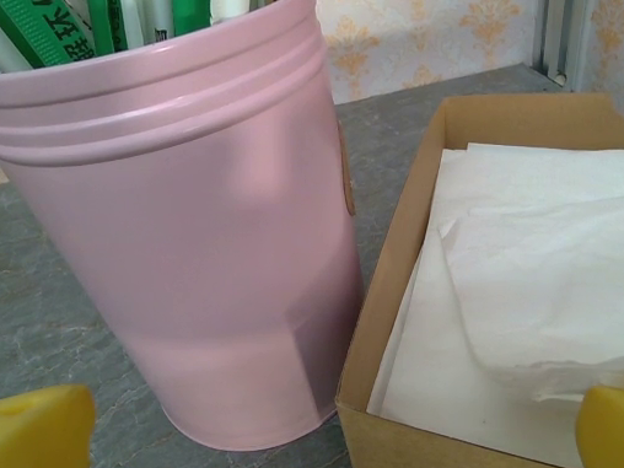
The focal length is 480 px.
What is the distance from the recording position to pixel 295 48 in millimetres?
125

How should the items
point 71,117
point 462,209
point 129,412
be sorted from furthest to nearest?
point 462,209 → point 129,412 → point 71,117

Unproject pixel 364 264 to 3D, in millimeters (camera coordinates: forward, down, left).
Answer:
(269, 17, -29)

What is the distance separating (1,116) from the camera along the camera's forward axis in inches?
4.48

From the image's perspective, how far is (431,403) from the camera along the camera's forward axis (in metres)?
0.170

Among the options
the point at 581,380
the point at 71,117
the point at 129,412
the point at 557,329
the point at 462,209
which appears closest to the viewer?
the point at 71,117

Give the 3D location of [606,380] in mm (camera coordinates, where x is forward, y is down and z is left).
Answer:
(152, 48, -96)

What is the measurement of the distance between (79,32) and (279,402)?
0.448ft

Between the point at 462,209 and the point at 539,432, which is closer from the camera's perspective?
the point at 539,432

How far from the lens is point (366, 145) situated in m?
0.378

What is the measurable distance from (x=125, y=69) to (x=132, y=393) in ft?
0.572

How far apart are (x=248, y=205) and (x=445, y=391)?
9.9 centimetres

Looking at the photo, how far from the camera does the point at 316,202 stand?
14.9 centimetres

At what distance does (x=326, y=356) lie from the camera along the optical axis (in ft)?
0.597

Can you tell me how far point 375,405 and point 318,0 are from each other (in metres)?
0.382

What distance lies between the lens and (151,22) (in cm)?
12.0

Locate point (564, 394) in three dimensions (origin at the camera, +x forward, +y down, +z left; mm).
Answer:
(156, 54, -84)

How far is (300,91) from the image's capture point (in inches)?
5.09

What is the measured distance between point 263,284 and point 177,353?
0.042 metres

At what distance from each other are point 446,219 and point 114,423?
0.186m

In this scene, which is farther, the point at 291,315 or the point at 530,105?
the point at 530,105

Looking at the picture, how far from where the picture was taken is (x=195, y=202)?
12.6 cm

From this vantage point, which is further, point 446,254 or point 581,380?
point 446,254
